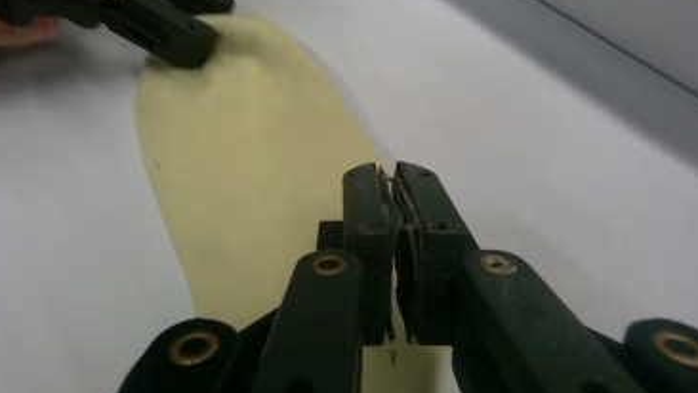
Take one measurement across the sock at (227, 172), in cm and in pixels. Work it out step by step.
Real span ≈ 8.2 cm
Endpoints: (164, 219), (334, 93)
Span in the image = √((334 - 164)² + (219 - 93)²) = 212 px
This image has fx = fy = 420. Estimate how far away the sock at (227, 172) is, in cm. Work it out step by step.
Depth = focal length × real span / span in the image = 420 × 8.2 / 212 = 16.2 cm
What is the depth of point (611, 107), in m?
0.156
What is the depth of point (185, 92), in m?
0.182
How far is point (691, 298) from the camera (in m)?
0.123
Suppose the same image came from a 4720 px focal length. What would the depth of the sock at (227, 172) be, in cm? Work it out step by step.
Depth = focal length × real span / span in the image = 4720 × 8.2 / 212 = 182.6 cm
